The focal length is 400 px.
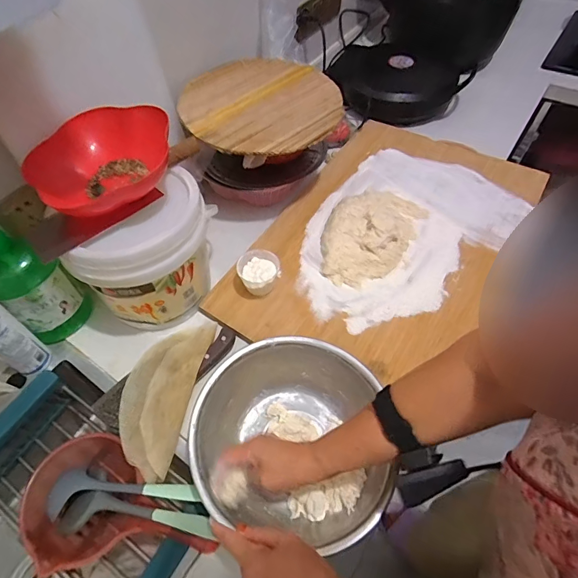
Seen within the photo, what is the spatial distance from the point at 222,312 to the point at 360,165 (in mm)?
512

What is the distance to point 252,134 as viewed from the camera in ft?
2.326

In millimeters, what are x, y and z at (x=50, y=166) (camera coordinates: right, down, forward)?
(-345, -177, 539)

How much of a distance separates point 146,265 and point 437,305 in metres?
0.494

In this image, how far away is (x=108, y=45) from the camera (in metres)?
0.599

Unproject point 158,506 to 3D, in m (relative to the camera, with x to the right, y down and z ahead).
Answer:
(-0.180, 0.296, 0.540)

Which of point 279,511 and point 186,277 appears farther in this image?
point 186,277

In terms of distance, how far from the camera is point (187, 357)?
25.87 inches

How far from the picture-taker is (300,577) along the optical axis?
39.7 centimetres

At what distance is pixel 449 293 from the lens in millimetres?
735

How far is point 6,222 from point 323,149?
63.8 centimetres

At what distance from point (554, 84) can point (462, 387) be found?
48.87 inches

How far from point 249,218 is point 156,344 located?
37.7cm

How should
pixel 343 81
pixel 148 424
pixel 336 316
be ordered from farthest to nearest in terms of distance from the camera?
pixel 343 81 → pixel 336 316 → pixel 148 424

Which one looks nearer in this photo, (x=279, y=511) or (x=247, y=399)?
(x=279, y=511)

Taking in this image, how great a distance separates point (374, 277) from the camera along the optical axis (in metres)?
0.744

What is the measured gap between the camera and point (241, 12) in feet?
2.809

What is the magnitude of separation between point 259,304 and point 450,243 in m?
0.398

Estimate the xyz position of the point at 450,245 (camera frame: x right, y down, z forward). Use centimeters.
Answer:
(31.4, -8.6, 80.2)

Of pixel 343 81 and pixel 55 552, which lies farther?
pixel 343 81

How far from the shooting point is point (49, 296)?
0.619 m

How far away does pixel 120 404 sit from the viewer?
0.625 m

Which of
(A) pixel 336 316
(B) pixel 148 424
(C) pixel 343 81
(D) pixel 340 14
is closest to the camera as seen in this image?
(B) pixel 148 424
